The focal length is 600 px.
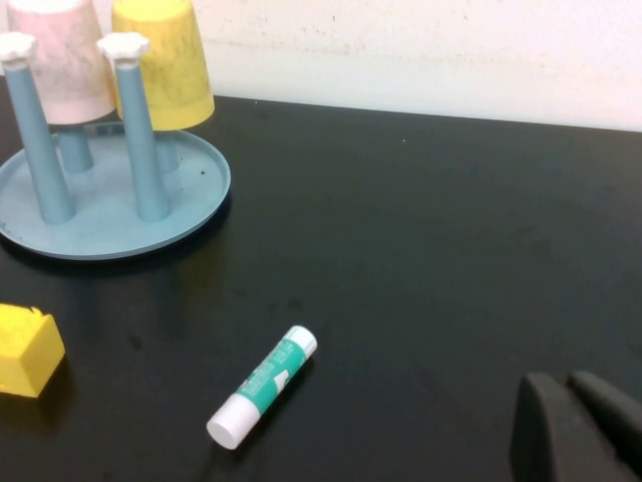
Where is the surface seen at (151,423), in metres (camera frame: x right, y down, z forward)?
(-0.090, 0.098, 0.340)

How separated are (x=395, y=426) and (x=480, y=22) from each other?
0.402 metres

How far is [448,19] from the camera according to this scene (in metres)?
0.577

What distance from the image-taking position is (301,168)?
546mm

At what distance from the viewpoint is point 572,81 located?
59.7 centimetres

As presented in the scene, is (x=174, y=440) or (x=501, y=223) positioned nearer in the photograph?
(x=174, y=440)

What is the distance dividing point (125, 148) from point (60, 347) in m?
0.237

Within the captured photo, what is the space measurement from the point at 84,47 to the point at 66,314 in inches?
7.72

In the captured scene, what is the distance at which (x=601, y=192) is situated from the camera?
0.536m

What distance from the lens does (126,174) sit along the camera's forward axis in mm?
525

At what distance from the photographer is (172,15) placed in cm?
41.7

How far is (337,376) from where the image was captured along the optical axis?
0.374 m

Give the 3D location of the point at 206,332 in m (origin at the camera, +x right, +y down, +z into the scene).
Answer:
(-0.070, 0.056, 0.397)

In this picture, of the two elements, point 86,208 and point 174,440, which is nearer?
point 174,440

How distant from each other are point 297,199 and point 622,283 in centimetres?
25.7

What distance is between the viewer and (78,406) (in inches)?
13.69

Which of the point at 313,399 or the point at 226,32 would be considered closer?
the point at 313,399

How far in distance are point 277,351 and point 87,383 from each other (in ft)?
0.368

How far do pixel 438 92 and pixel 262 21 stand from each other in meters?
0.193

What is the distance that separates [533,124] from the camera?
622 mm

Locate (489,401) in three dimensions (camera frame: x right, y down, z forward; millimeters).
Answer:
(106, 93, 366)
